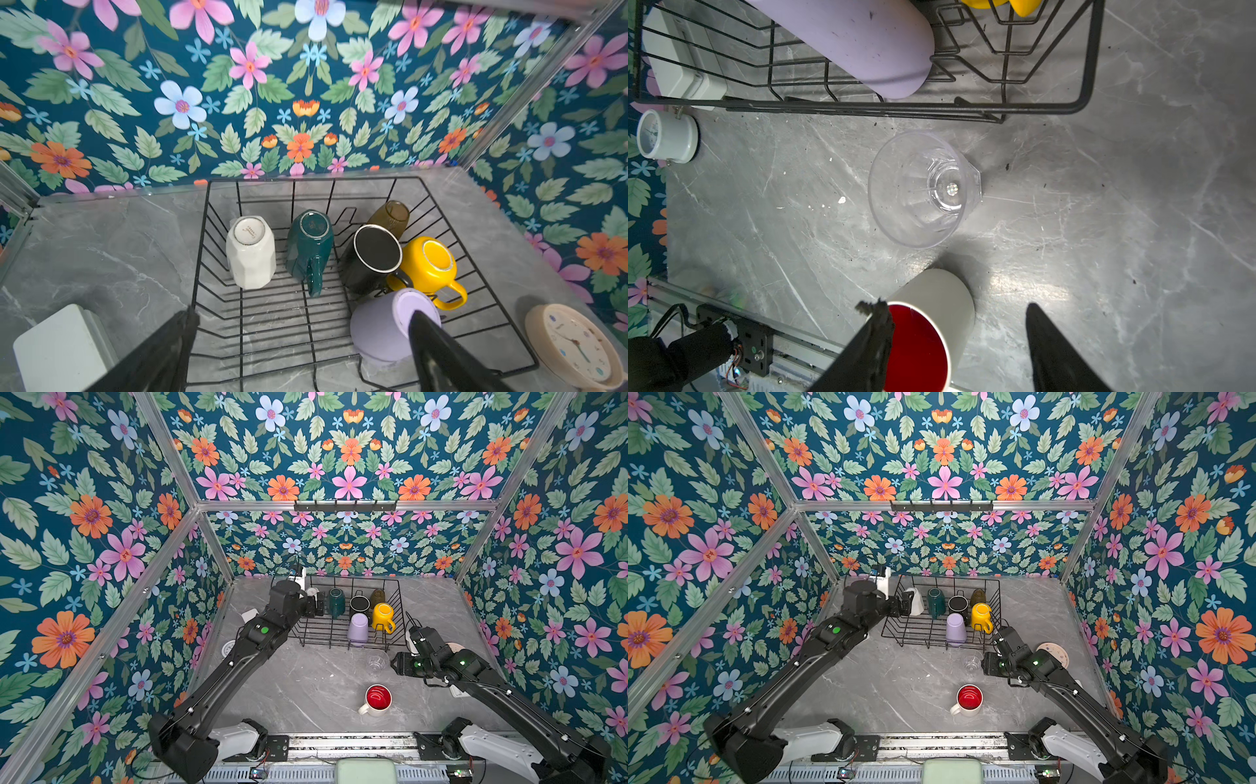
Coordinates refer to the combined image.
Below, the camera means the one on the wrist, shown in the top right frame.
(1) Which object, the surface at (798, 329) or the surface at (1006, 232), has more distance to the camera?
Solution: surface at (798, 329)
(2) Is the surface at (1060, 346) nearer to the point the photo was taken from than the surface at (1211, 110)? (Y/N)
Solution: Y
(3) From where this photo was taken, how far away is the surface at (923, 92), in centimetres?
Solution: 26.0
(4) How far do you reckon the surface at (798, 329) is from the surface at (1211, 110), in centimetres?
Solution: 54.2
